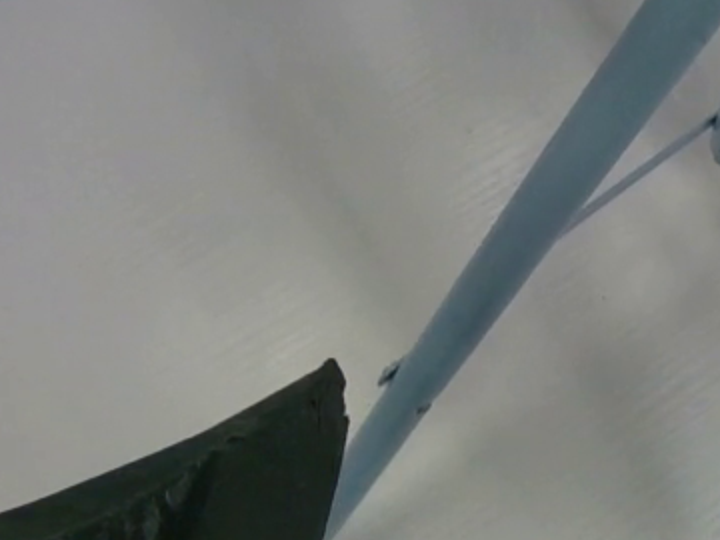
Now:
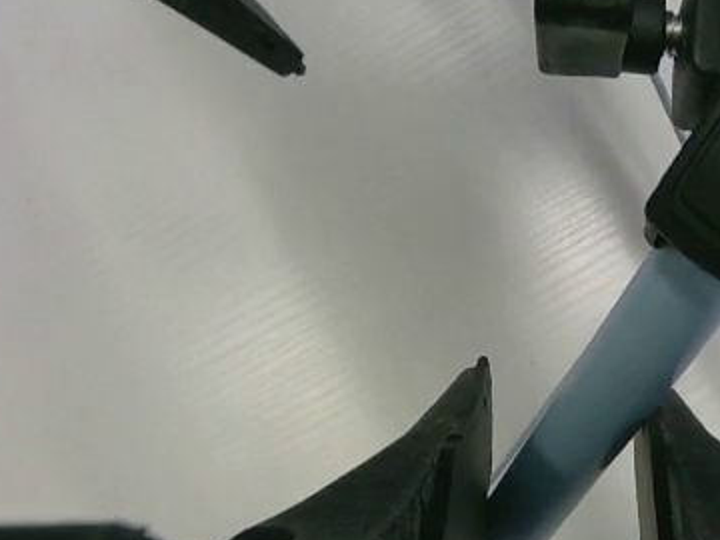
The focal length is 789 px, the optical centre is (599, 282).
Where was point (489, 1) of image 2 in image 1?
out of view
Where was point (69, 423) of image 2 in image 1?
[171, 370]
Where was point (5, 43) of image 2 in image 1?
[104, 26]
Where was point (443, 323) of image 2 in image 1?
hidden
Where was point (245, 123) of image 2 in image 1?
[327, 88]
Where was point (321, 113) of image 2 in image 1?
[397, 76]
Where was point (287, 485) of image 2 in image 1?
hidden
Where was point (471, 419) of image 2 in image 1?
on the gripper
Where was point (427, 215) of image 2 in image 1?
[500, 163]
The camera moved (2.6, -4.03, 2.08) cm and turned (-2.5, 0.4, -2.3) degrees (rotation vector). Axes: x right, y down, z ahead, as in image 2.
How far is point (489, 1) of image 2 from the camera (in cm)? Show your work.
Same point in image 1: out of view, so can't triangulate
Depth by eye ≈ 32.2 cm
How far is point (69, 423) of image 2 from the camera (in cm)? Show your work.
Same point in image 1: (171, 370)
Lens distortion: too large to triangulate
Depth by eye ≈ 30.4 cm
